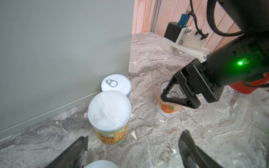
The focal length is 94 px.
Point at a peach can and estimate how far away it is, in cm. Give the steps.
Position in the image: (109, 109)
Edges: (87, 112), (128, 121)
Size in the image = √((128 − 87)² + (121 − 112)²) = 42 px
Physical size ≈ 6.9 cm
Distance = focal length × physical size ÷ size in the image = 94 × 6.9 ÷ 42 = 15.4 cm
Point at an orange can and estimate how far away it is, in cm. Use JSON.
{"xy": [167, 108], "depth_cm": 23.9}
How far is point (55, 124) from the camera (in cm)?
22.1
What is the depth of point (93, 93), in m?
0.263
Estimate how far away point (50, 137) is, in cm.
20.2
